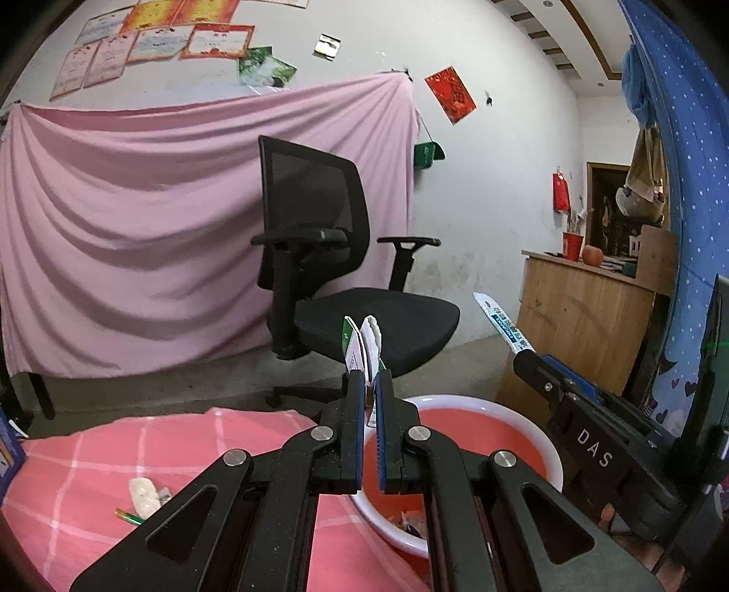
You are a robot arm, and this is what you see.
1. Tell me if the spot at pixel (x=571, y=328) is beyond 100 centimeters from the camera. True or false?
false
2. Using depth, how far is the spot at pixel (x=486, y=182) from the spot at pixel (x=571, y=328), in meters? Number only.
1.282
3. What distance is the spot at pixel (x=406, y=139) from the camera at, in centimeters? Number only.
109.7
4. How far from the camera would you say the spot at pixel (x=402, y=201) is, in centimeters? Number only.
116.6
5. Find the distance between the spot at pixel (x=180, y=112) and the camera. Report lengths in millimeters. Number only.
625
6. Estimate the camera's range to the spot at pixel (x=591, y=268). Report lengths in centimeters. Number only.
53.1
